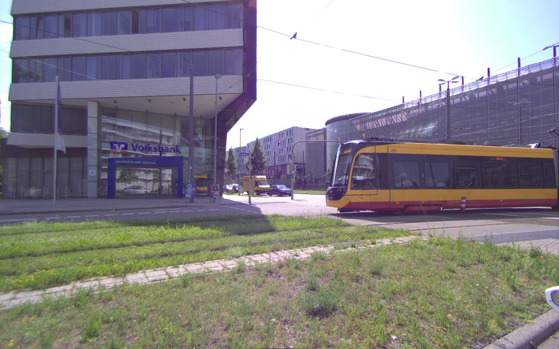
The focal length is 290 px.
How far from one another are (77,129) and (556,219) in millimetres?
33803

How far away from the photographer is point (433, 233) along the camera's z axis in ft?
25.5

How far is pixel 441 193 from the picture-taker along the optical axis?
1376cm

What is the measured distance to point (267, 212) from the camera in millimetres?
12884

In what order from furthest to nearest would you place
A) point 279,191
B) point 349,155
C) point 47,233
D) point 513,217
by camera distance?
1. point 279,191
2. point 349,155
3. point 513,217
4. point 47,233

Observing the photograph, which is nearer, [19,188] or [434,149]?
[434,149]

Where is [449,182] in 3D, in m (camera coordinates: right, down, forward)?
(8.05, 0.28, 13.78)

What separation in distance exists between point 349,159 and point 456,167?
520 centimetres

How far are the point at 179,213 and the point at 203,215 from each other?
2.56 meters

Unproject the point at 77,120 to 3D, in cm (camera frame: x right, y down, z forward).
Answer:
(-1900, -499, 2667)

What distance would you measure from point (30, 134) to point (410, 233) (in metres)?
31.6

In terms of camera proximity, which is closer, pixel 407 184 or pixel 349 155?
pixel 407 184

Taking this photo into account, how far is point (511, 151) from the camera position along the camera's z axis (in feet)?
49.3

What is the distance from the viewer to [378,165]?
13.1 m

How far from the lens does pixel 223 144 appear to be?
29665 mm

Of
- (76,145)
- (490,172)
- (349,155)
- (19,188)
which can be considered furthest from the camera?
(76,145)

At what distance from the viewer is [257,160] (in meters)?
34.6

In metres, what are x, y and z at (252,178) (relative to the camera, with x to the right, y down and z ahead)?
(-4.38, 0.28, 43.28)

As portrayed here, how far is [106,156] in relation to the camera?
25.2 meters

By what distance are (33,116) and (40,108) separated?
92 cm

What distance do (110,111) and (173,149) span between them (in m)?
6.85

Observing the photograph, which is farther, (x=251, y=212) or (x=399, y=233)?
(x=251, y=212)

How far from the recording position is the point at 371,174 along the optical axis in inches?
520
